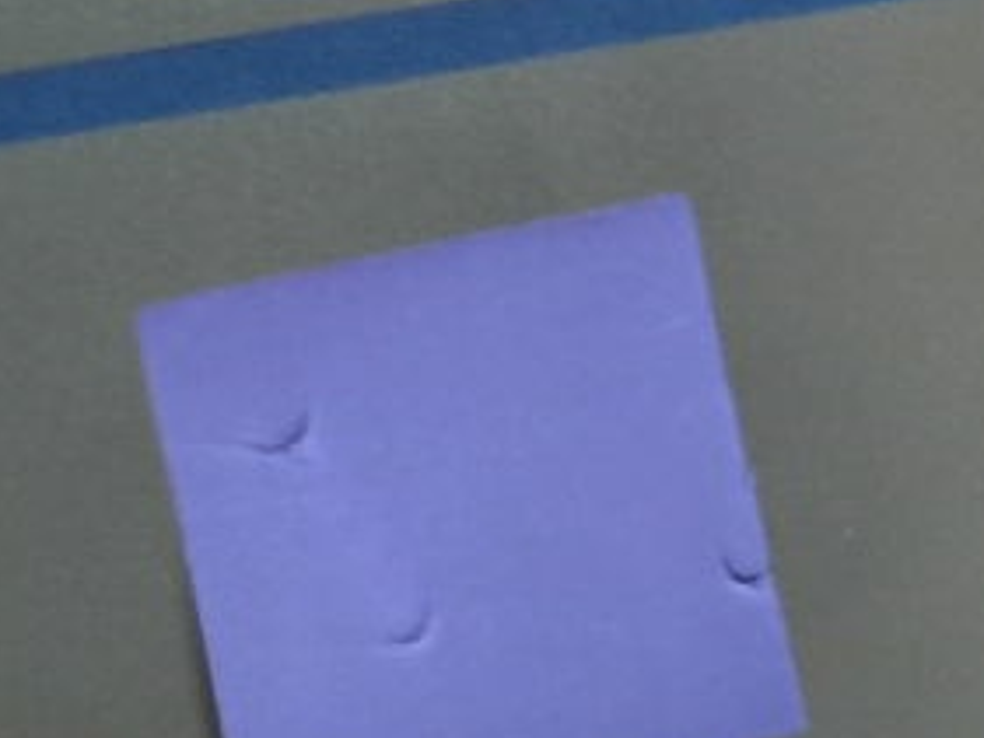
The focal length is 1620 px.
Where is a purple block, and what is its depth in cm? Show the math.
Pixel: (477, 550)
Endpoints: (193, 583), (743, 460)
Size in the image = sqrt((743 - 193)^2 + (583 - 460)^2) = 564 px
Real size: about 6.0 cm
Depth = focal length * real size / size in the image = 1620 * 6.0 / 564 = 17.2 cm
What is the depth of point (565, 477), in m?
0.17
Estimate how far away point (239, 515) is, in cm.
17.2
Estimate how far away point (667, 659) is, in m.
0.17
